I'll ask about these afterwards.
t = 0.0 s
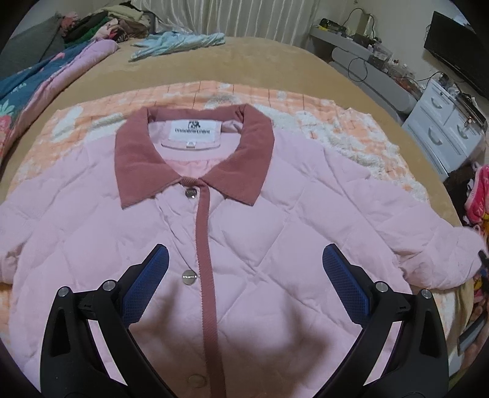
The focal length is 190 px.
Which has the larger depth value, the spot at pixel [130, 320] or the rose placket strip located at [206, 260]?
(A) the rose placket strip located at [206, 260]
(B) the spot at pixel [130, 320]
A
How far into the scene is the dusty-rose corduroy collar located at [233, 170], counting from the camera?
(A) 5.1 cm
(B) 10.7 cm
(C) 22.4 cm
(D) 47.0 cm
C
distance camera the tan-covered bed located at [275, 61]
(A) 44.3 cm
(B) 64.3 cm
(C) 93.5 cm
B
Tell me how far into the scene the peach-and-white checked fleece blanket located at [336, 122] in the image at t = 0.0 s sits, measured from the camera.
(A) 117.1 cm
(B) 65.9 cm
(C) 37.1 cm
C
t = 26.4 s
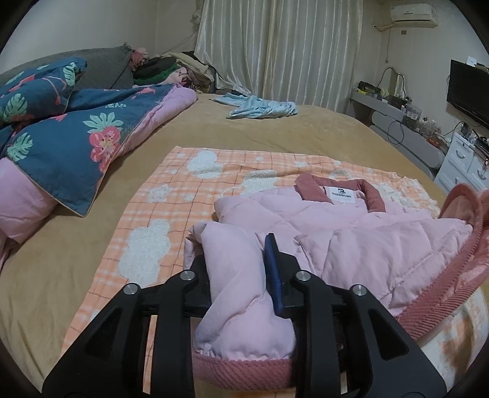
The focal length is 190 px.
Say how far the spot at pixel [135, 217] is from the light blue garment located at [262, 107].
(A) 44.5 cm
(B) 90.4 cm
B
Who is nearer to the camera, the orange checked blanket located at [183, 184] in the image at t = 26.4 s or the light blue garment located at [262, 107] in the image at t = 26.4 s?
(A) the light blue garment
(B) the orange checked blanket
B
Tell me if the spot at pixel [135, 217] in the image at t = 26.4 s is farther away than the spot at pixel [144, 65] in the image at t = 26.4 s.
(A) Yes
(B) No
B
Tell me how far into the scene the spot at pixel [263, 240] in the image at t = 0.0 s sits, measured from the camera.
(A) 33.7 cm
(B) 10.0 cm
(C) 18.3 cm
C
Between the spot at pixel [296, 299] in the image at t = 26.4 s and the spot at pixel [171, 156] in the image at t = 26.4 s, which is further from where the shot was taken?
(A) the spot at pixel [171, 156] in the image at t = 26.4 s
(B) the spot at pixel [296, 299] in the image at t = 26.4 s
A
